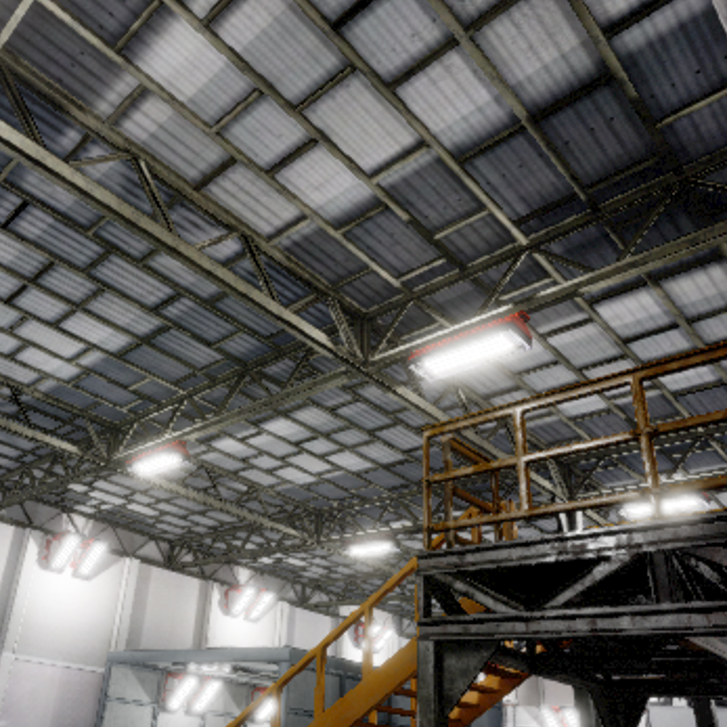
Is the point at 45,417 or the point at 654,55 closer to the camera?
the point at 654,55

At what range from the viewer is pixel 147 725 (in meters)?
19.5

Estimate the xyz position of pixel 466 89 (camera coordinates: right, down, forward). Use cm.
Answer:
(102, -297, 804)

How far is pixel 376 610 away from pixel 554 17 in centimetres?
3066

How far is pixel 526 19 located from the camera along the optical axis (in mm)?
7409

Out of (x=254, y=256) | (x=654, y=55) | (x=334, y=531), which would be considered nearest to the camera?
(x=654, y=55)

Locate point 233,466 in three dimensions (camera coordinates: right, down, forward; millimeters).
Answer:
(-3639, 2863, 17868)

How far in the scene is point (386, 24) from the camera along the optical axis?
734cm

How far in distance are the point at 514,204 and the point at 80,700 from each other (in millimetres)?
20011

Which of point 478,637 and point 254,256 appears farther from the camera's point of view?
point 254,256

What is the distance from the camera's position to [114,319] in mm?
11816

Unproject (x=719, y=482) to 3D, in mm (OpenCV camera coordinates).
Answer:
(2456, 890, 5247)

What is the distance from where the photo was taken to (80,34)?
711 centimetres

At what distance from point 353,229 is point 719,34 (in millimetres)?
4436

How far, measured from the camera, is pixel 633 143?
8802mm

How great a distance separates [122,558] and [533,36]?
21137mm

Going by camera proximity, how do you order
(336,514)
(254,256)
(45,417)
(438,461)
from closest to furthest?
1. (254,256)
2. (45,417)
3. (438,461)
4. (336,514)

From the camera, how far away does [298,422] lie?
50.3ft

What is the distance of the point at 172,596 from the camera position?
2398 cm

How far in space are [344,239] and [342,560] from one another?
18796 millimetres

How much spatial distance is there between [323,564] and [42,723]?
12073 millimetres

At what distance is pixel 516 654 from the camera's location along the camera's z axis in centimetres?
715

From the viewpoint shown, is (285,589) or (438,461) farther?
(285,589)
